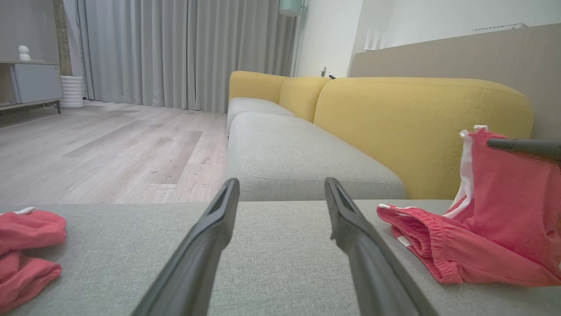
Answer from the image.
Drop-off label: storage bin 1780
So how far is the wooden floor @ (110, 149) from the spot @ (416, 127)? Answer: 178 cm.
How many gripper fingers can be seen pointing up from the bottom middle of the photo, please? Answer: Two fingers
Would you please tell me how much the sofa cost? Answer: I'm afraid the photo can't show what the sofa cost.
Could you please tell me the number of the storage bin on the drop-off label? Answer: The drop-off label gives storage bin number 1780.
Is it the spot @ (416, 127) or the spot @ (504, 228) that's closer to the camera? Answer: The spot @ (504, 228).
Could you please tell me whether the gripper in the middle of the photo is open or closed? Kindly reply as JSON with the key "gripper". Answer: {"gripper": "open"}
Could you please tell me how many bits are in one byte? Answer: Eight bits
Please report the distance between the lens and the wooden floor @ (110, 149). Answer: 144 cm.
